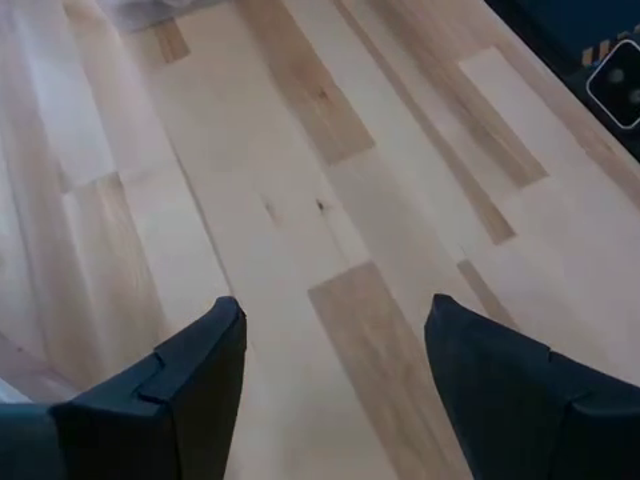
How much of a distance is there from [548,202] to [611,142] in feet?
0.21

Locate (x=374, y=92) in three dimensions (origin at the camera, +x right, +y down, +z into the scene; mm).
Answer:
(40, -110, 327)

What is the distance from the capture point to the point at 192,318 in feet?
0.88

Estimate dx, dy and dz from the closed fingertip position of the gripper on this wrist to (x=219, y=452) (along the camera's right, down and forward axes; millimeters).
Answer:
(-22, 19, -31)

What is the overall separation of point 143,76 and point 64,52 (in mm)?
84

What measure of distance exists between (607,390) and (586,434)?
0.01 meters

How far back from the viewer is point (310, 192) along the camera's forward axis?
0.975 feet

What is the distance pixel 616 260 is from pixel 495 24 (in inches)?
7.93

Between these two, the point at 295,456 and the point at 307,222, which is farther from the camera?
the point at 307,222

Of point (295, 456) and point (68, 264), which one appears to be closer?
point (295, 456)

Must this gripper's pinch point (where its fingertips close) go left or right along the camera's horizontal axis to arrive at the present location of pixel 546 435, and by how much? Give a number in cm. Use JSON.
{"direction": "right", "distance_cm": 2.9}

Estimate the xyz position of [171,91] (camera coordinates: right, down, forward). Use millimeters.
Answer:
(-119, -119, 339)

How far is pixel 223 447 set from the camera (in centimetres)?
8.1

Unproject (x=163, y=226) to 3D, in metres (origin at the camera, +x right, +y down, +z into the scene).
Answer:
(-0.109, -0.010, 0.293)

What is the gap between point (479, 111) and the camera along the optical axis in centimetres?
31.5

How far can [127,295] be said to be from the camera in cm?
27.5

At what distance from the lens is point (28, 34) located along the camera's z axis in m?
0.37

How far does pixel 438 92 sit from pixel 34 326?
324 millimetres

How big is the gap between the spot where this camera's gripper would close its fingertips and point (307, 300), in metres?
0.16

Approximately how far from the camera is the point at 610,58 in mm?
279

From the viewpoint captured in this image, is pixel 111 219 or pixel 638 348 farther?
pixel 111 219

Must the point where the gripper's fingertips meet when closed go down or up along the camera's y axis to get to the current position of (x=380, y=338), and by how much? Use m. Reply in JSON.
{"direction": "down", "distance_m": 0.038}

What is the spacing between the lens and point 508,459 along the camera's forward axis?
7.3 cm

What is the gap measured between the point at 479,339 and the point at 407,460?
18.1 cm

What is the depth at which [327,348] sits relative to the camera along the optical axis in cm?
25.6
